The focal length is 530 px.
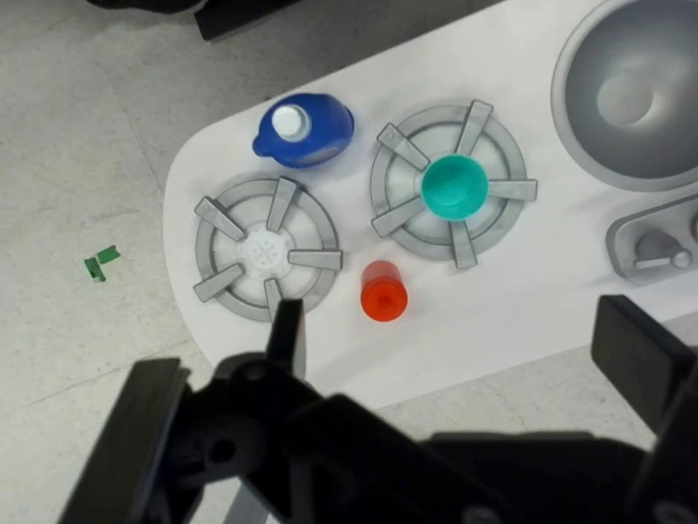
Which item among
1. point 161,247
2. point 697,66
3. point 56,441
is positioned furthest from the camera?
point 56,441

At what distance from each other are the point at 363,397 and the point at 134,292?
2.082 feet

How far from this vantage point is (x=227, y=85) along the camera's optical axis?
3.004 feet

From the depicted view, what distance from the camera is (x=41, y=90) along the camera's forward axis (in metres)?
0.95

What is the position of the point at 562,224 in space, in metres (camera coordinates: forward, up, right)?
(0.457, 0.032, 0.184)

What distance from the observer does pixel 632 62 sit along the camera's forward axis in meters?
0.47

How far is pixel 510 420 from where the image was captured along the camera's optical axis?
0.95 metres

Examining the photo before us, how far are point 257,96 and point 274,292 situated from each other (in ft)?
1.80

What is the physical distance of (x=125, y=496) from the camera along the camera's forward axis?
0.08m

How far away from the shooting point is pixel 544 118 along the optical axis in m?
0.45

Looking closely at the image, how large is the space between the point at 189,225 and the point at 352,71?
202mm

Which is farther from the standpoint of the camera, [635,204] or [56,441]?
[56,441]

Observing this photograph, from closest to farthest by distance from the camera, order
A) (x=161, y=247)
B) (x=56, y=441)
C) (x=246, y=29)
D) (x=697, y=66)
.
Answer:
1. (x=697, y=66)
2. (x=246, y=29)
3. (x=161, y=247)
4. (x=56, y=441)

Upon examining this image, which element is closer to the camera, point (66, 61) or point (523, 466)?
point (523, 466)

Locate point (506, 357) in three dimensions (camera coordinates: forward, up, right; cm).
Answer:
(48.7, -8.8, 14.4)

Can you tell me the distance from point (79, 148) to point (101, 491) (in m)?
1.01

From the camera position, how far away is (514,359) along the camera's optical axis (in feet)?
1.60

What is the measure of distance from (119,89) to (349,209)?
2.156 ft

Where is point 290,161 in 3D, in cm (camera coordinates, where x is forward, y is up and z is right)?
(40.1, 7.6, -4.4)

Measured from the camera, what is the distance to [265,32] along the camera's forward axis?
35.29 inches

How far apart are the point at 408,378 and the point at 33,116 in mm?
851

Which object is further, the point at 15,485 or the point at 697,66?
the point at 15,485

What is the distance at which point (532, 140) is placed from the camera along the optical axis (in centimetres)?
45.3
